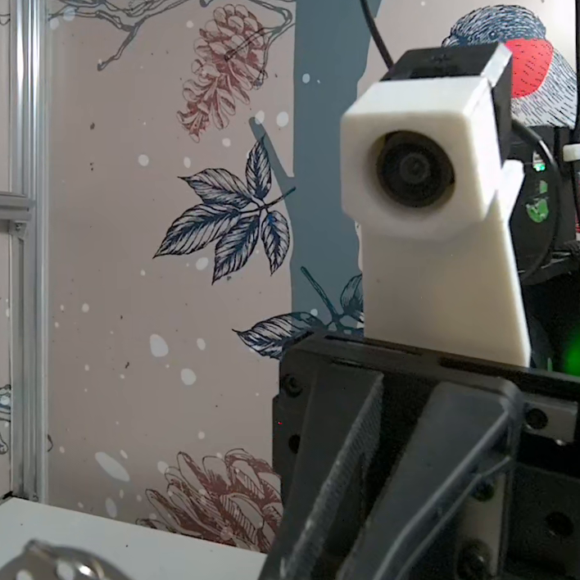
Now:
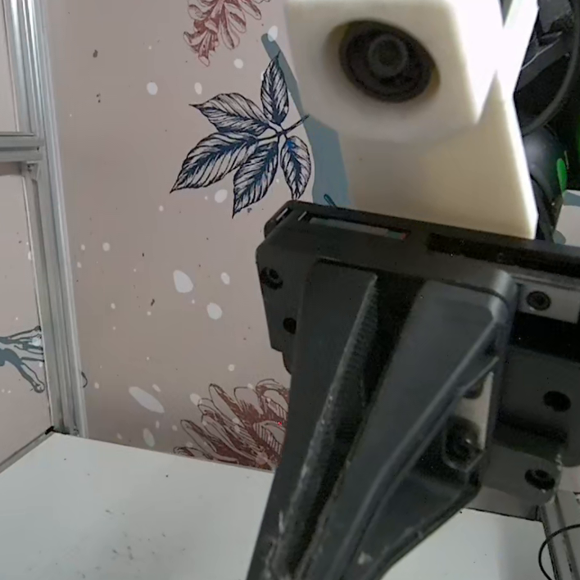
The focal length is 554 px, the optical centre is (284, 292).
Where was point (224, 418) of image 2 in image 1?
[190, 488]
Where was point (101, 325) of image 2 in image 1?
[73, 387]
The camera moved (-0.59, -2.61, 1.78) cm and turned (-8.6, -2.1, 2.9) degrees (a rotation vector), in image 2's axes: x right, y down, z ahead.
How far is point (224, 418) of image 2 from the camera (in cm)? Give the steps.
In image 1: (190, 488)
Lens distortion: small, but non-square pixels can throw off triangulation
Estimated depth ≈ 84.5 cm
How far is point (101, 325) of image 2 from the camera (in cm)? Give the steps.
In image 1: (73, 387)
Lens distortion: small, but non-square pixels can throw off triangulation
Estimated depth ≈ 87.5 cm
